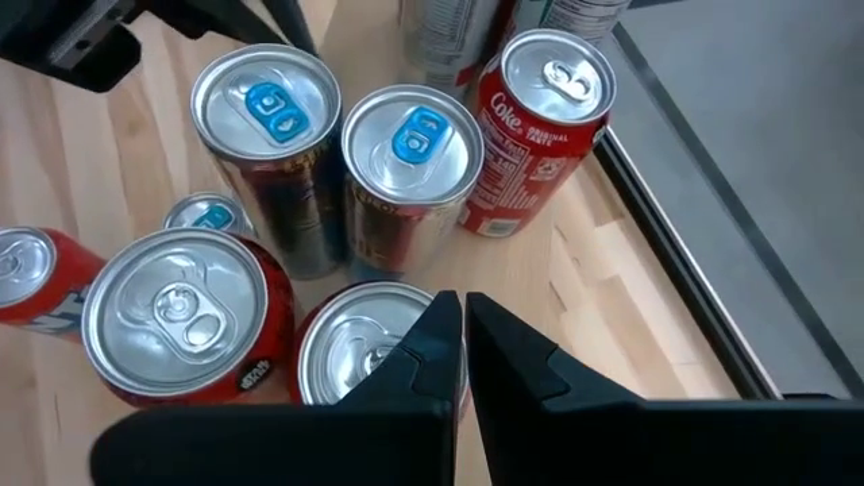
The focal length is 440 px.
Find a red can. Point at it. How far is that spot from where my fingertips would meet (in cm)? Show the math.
Where the fingertips would meet: pixel (471, 314), depth: about 10.9 cm
Red can: pixel (547, 81), depth: about 19.6 cm
Ahead = object depth - fingertip depth = 19.6 - 10.9 = 8.7 cm
Right of the fingertips: about 4.2 cm
Down from the fingertips: about -8.9 cm
Straight-line distance = sqrt(ahead^2 + right^2 + down^2) = sqrt(8.7^2 + 4.2^2 + (-8.9)^2) = 13.1 cm
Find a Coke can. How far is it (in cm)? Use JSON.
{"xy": [186, 331], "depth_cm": 13.8}
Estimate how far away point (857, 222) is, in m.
1.627
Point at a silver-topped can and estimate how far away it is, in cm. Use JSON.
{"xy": [265, 92], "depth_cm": 15.9}
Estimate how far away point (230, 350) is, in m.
0.137
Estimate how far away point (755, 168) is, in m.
1.676
